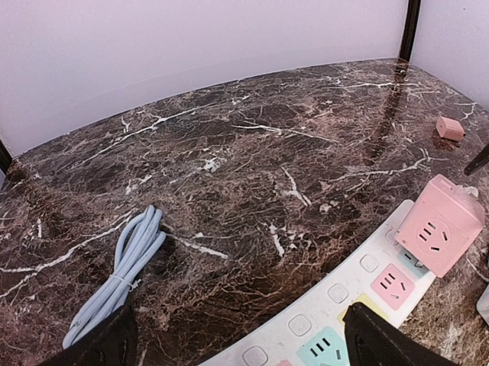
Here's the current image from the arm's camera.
Q1. How far must I translate sideways so my jaws align with the white power strip? No need to be exact.
A1. 12 cm to the right

Q2. Measured only along the gripper's pointing direction, how far away from the fingertips is the white power strip? No need to be exact.
A2. about 8 cm

